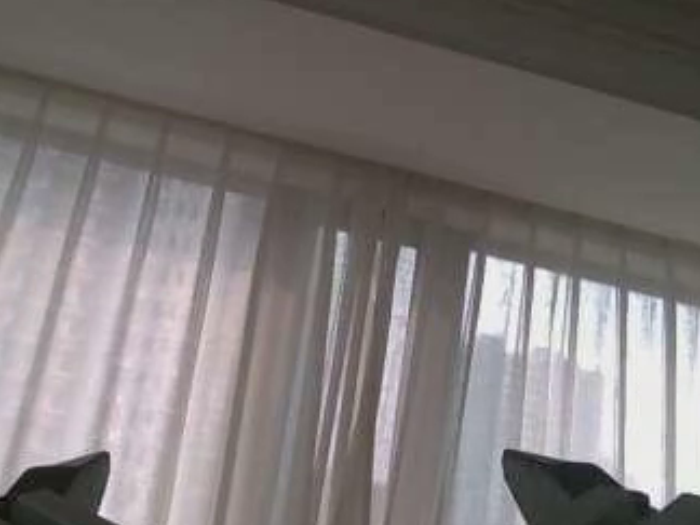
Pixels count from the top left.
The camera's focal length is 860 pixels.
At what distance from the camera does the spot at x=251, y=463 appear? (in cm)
Around 244.4 cm.

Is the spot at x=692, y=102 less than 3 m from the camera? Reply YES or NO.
YES

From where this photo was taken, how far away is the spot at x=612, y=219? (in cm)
Looks like 281.6 cm.

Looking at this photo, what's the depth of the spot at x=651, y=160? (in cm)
The spot at x=651, y=160 sits about 236.7 cm away.

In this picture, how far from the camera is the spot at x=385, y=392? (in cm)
It's about 265.4 cm away.

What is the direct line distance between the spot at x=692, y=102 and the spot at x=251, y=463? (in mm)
1496 mm

